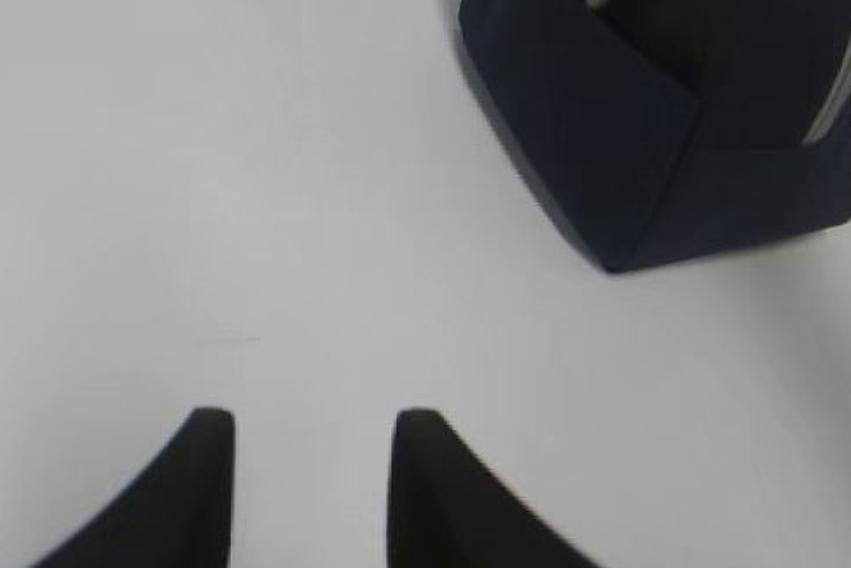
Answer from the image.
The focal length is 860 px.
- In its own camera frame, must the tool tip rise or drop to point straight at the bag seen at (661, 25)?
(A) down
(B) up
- B
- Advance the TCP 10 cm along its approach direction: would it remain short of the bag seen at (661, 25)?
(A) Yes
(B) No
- A
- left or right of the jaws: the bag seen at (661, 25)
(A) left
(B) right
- B
